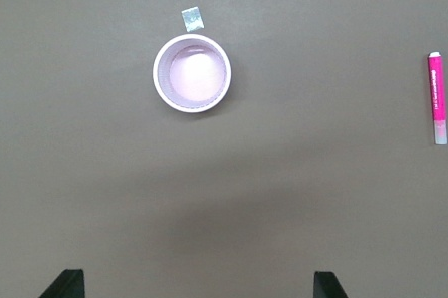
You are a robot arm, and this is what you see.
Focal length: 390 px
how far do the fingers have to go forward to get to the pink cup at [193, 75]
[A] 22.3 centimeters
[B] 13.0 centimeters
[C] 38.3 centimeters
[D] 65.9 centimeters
C
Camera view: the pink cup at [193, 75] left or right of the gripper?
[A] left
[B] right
A
